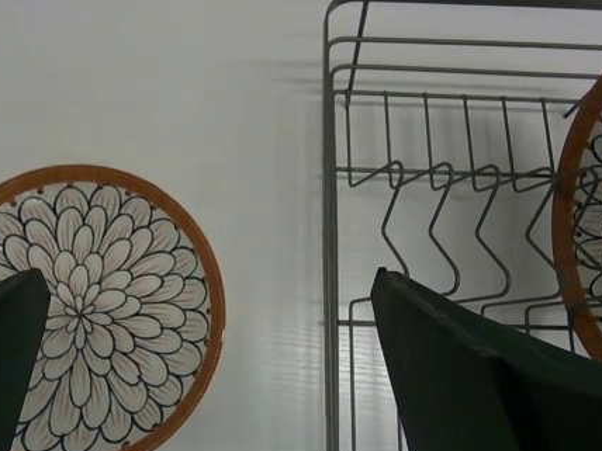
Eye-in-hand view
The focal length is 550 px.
By how much should the gripper move forward to bring its tips level with the dish rack at pixel <453, 90>?
(A) 22.0 inches
(B) 44.4 inches
(C) 10.9 inches
-> C
By how much should the gripper move forward to bring its tips level with the plate at pixel <128, 357>?
(A) 3.4 inches
(B) 2.4 inches
-> A
How far must the arm move sideways so the gripper is aligned with the plate at pixel <128, 357>?
(A) 2.5 inches to the left
(B) 2.5 inches to the right
-> A
The dish rack at pixel <453, 90> left of the gripper?
(A) No
(B) Yes
-> A
